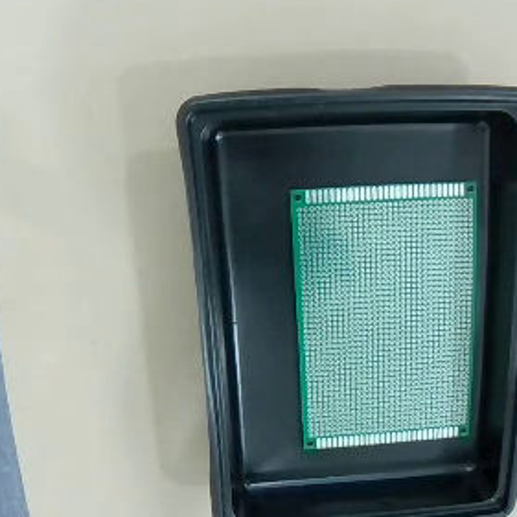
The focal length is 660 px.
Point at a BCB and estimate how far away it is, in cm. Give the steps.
Position in the image: (385, 313)
Edges: (296, 320), (476, 310)
Apparent span = sqrt((476 - 296)**2 + (320 - 310)**2) = 180 px
True span ~ 8.1 cm
Distance = focal length * true span / apparent span = 660 * 8.1 / 180 = 29.7 cm
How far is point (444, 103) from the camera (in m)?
0.23
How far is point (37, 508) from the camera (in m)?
0.32
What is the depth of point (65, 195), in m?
0.27
